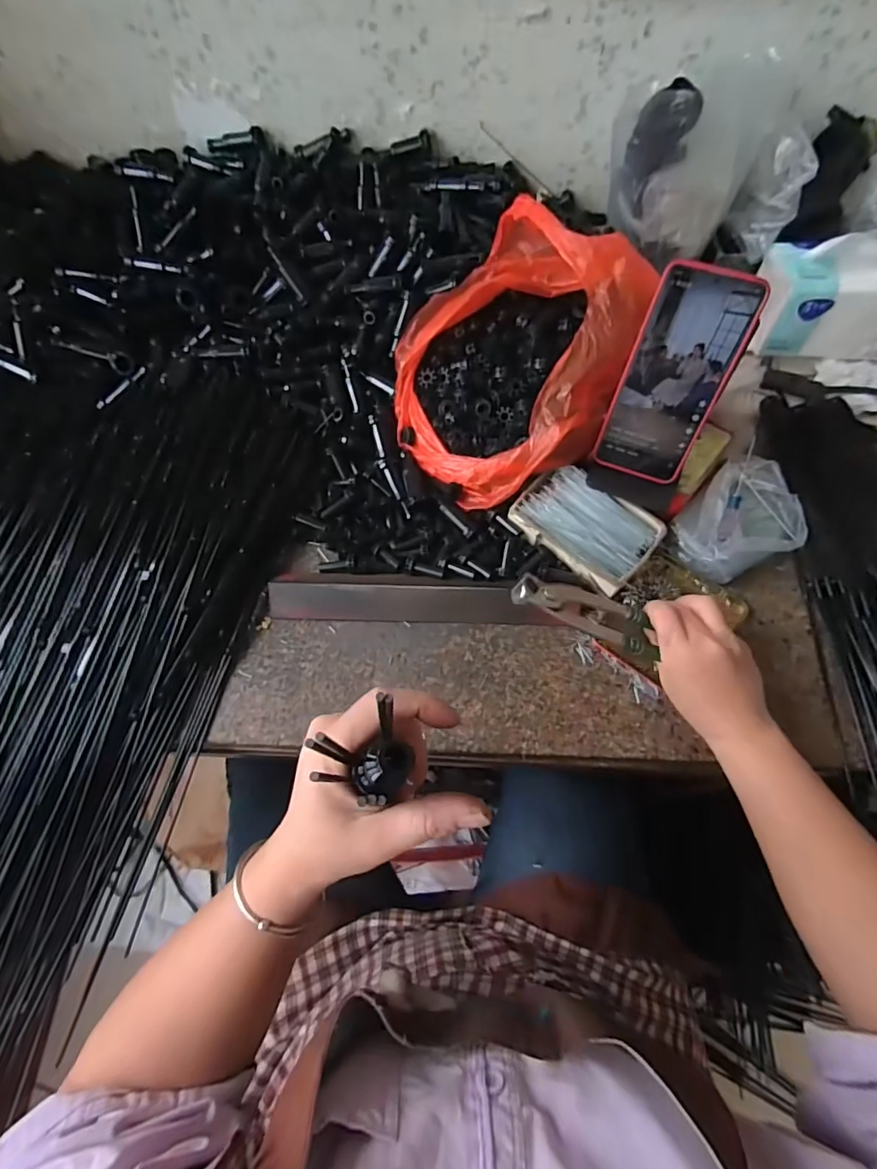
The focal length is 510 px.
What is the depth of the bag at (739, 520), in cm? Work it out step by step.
Opposite edges: (676, 552), (796, 495)
Physical size across the view ≈ 12.5 cm
Size in pixels = √((796 − 676)² + (552 − 495)²) = 133 px
Distance from the camera = focal length × physical size ÷ size in pixels = 510 × 12.5 ÷ 133 = 47.9 cm
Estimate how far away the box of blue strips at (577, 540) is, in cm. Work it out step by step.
Opposite edges: (531, 486), (643, 565)
Physical size across the view ≈ 13.1 cm
Size in pixels = √((643 − 531)² + (565 − 486)²) = 137 px
Distance from the camera = focal length × physical size ÷ size in pixels = 510 × 13.1 ÷ 137 = 48.8 cm
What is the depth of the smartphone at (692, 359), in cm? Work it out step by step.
Opposite edges: (726, 267), (642, 480)
Physical size across the view ≈ 19.0 cm
Size in pixels = √((726 − 642)² + (480 − 267)²) = 229 px
Distance from the camera = focal length × physical size ÷ size in pixels = 510 × 19.0 ÷ 229 = 42.3 cm
